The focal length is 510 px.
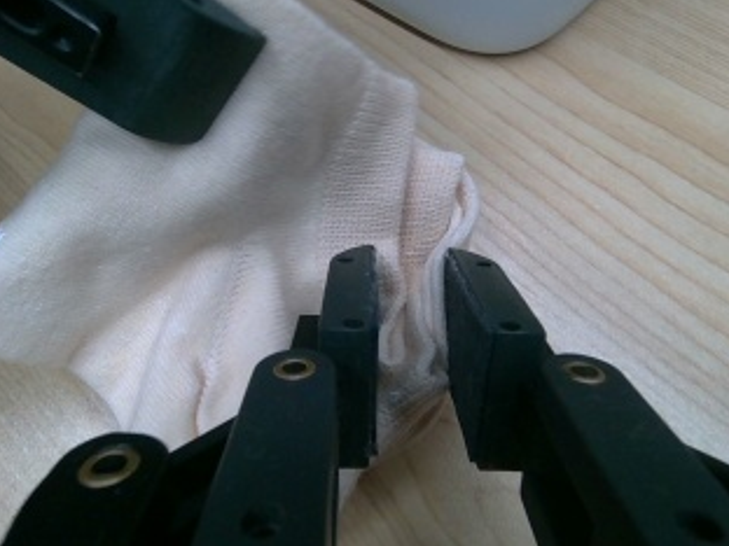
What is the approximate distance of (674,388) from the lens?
111 millimetres

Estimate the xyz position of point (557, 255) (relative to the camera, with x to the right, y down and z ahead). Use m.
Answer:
(0.048, -0.004, 0.126)

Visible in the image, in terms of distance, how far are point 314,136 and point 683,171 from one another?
108 mm

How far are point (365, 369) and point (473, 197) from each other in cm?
6.3

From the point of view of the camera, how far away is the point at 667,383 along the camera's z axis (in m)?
0.11

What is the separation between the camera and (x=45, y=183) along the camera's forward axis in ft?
0.26

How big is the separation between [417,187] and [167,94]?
0.05 metres

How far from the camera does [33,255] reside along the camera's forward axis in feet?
0.25

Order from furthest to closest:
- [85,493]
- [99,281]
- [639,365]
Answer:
[639,365]
[99,281]
[85,493]

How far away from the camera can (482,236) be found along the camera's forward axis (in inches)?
5.07

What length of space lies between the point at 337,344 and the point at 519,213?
80 millimetres

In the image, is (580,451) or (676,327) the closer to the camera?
(580,451)

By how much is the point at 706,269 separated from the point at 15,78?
0.670 ft

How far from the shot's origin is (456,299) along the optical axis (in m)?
0.09

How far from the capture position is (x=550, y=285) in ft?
0.40

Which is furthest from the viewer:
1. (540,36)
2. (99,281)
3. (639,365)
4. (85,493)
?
(540,36)

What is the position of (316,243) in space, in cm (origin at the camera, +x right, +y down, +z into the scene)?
(-0.9, -0.6, 9.8)

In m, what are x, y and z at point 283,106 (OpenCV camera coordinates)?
(-0.012, -0.025, 0.077)

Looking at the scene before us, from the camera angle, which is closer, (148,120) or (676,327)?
(148,120)

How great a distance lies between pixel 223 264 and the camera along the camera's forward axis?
0.10 m

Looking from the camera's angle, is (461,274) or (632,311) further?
(632,311)

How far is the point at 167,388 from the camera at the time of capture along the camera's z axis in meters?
0.10

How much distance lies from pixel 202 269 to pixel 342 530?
5.8 cm
